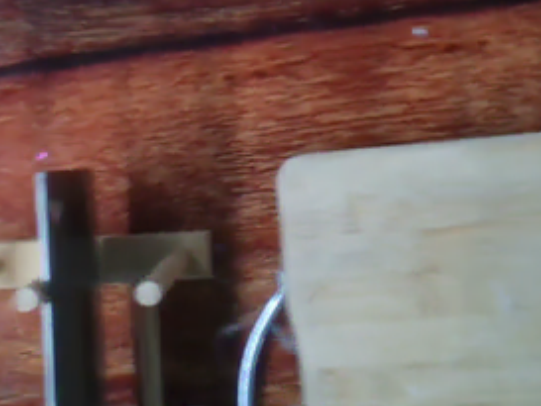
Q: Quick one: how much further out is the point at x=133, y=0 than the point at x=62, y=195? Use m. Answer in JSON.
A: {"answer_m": 0.066}
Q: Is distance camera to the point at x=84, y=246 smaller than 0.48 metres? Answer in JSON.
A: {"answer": true}
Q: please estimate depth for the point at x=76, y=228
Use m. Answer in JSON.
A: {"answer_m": 0.372}
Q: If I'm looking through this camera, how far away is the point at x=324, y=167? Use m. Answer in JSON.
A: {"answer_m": 0.406}
